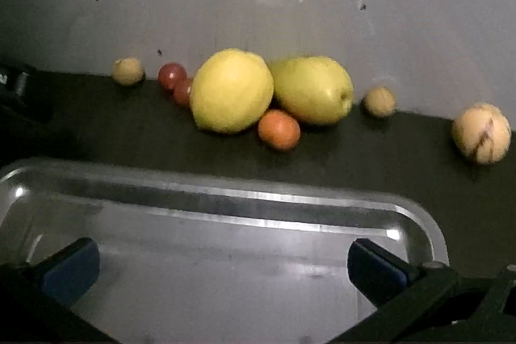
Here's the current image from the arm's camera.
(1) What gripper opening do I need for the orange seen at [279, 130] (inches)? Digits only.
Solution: 1.2
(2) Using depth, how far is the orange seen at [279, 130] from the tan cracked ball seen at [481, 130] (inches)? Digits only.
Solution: 6.4
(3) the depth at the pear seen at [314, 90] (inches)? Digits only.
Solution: 10.9
